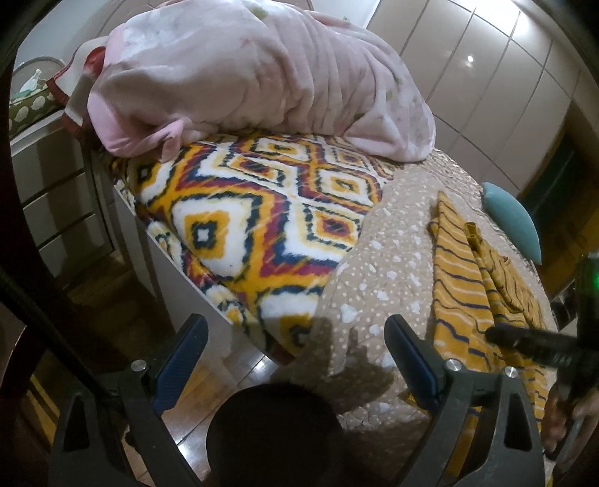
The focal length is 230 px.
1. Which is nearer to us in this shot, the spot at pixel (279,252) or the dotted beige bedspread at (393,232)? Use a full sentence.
Looking at the spot at pixel (279,252) and the dotted beige bedspread at (393,232), the camera sits closer to the spot at pixel (279,252).
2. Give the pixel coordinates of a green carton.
I can't tell, because I don't see any green carton.
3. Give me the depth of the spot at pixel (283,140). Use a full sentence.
The picture puts the spot at pixel (283,140) at a depth of 38.0 cm.
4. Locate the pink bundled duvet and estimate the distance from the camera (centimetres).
(255,79), 24.0 cm
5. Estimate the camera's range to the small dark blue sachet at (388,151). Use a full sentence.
I can't answer that: there isn't a small dark blue sachet in the photo.
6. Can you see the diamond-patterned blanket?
Yes
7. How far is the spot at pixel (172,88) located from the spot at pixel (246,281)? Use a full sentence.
The spot at pixel (246,281) lies at a distance from the spot at pixel (172,88) of about 23.0 cm.
